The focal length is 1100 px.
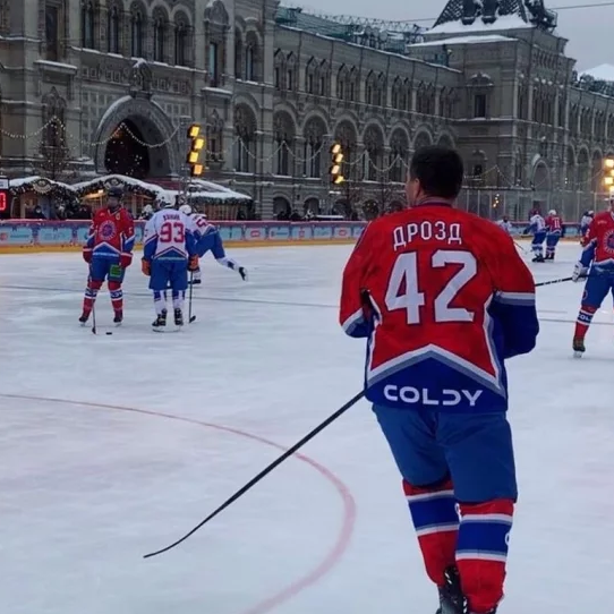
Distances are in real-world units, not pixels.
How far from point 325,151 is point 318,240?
1821cm

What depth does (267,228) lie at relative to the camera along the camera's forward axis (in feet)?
120

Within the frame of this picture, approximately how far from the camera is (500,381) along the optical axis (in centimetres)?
338

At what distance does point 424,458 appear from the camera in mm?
3491

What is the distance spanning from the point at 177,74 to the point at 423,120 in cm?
2282

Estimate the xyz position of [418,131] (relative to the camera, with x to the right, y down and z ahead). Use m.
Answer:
(6.49, -10.18, 63.62)

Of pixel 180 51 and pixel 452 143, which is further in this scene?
pixel 452 143

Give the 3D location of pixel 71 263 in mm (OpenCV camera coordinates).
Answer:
(-5067, -941, 23622)

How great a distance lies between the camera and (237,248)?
32790mm

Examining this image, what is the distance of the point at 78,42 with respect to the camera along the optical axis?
3984 centimetres

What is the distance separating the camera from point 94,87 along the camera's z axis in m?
40.8

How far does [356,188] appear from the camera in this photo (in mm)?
56302

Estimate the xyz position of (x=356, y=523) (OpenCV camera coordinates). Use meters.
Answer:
(0.22, 0.95, 4.86)

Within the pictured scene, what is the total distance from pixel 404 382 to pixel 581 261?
304 inches

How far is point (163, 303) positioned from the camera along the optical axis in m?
12.2

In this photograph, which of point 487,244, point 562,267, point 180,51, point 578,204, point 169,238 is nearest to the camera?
point 487,244

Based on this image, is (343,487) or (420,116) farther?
(420,116)

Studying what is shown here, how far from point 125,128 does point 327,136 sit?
14795 millimetres

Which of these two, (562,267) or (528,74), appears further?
(528,74)

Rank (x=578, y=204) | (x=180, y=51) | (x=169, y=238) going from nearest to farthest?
(x=169, y=238) < (x=180, y=51) < (x=578, y=204)

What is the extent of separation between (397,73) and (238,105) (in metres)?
15.7

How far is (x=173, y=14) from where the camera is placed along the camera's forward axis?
44.3 m

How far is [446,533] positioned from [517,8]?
234ft
